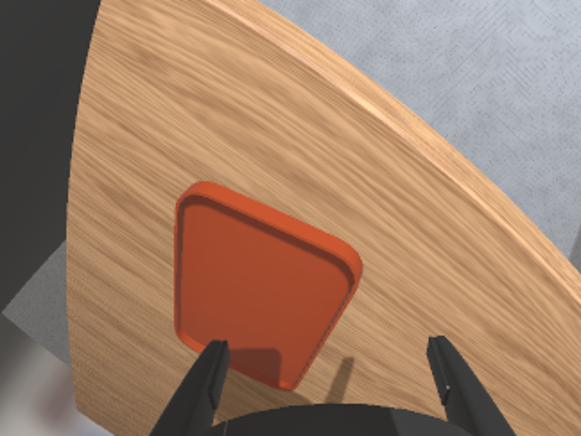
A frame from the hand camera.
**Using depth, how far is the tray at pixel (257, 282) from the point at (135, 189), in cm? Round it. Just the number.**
10

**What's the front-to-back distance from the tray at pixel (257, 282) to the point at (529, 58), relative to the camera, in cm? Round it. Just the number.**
57

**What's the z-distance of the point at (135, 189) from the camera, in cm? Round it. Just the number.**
26

